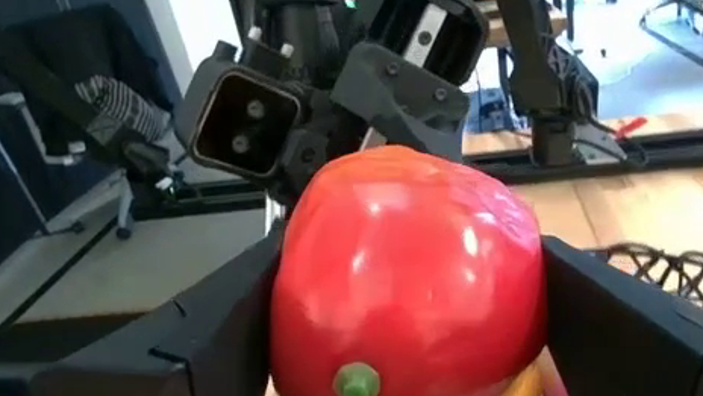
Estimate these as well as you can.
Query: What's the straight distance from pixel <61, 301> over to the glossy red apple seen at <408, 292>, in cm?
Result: roughly 285.5 cm
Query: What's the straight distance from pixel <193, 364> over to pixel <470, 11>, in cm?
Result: roughly 19.5 cm
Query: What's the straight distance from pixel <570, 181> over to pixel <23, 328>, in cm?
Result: roughly 258.3 cm
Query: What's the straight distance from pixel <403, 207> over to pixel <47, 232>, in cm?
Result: roughly 364.0 cm
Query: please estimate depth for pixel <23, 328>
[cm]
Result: roughly 236.1 cm
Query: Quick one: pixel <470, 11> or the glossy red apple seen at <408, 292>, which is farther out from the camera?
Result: pixel <470, 11>
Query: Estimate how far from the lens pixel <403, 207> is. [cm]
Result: roughly 8.4 cm
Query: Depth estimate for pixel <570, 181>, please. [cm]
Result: roughly 63.4 cm
